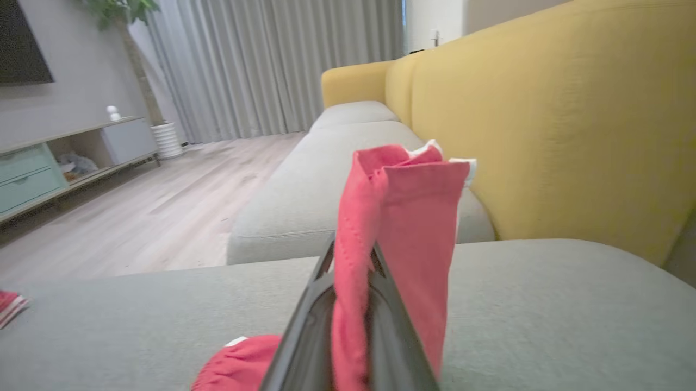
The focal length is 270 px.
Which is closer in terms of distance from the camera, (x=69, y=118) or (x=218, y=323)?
(x=218, y=323)

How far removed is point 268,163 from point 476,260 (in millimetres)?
2155

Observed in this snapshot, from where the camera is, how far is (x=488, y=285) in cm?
29.7

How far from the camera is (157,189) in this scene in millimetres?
1975

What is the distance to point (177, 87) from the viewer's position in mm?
3255

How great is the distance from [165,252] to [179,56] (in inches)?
121.25

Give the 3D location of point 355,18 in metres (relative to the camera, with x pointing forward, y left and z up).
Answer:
(2.907, -0.070, 2.198)

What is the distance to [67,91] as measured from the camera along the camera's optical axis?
2.09m

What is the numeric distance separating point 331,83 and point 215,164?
1317mm

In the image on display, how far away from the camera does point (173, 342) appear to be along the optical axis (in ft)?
0.86

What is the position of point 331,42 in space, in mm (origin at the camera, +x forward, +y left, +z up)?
(3017, 193, 1997)

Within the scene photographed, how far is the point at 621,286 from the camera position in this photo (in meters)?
0.28

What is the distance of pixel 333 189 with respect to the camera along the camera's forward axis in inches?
24.28

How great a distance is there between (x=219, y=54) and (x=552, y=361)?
390.1 centimetres

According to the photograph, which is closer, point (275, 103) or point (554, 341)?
point (554, 341)

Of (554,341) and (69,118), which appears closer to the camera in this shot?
(554,341)

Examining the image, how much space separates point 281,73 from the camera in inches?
124.88

